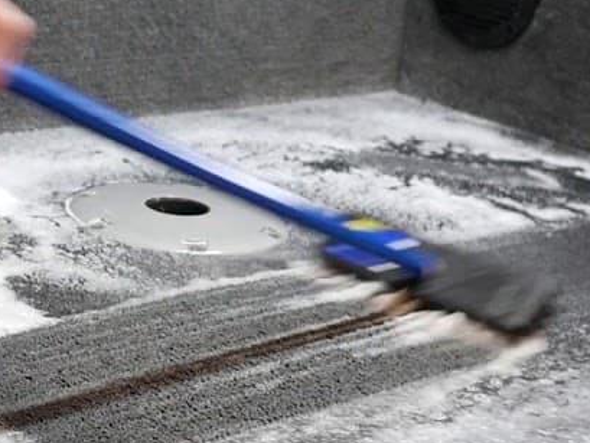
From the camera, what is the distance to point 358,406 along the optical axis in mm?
1365

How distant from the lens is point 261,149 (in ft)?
6.82

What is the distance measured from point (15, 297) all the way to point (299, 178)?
1.83ft

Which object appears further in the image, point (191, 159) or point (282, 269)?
point (282, 269)

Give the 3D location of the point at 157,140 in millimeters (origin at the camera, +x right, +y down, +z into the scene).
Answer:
(-105, -62, 1234)

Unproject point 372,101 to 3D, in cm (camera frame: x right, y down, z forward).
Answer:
(11, -17, 239)

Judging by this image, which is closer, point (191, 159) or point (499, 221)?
point (191, 159)

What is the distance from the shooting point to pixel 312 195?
1.92 meters

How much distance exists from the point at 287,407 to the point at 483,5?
1.08 meters

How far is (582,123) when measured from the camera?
87.4 inches

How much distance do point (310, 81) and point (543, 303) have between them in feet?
2.84

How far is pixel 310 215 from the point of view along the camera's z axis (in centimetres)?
133

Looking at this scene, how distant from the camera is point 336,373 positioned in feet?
4.68

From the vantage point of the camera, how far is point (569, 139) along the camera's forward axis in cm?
224

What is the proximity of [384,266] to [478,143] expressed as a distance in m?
0.69

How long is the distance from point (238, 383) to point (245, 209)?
470mm

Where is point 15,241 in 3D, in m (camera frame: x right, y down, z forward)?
(-0.29, 0.02, 1.66)

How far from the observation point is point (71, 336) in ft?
4.71

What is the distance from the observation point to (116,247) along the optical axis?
65.9 inches

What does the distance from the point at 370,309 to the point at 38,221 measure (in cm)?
39
